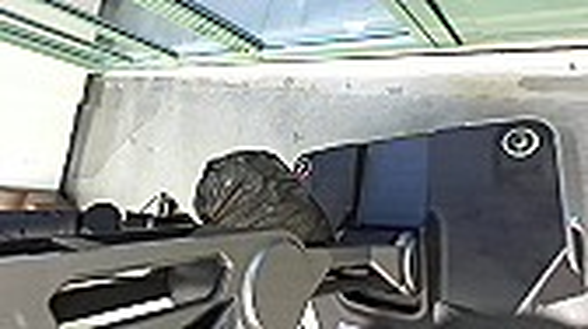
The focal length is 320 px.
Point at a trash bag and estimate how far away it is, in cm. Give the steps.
Position in the image: (253, 194)
Endpoints: (201, 181), (314, 201)
Apparent size = √((314 − 201)² + (201 − 181)²) = 115 px
True size ≈ 23.2 cm
Depth = focal length × true size / apparent size = 320 × 23.2 / 115 = 64.6 cm
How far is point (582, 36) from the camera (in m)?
0.745
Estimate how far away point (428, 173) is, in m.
0.664
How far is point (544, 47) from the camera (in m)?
0.810
